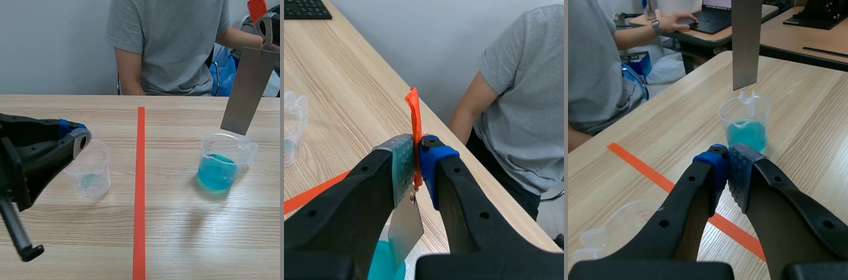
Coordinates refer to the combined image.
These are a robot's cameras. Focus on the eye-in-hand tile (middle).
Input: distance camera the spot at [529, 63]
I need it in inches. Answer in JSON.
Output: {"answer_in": 23.7}
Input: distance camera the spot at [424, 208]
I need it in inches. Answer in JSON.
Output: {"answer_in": 17.1}
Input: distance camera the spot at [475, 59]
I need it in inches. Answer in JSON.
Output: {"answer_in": 37.1}
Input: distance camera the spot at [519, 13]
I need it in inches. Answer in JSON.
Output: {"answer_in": 31.3}
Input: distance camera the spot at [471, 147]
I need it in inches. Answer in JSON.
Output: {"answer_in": 33.2}
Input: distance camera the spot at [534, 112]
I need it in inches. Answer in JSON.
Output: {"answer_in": 26.1}
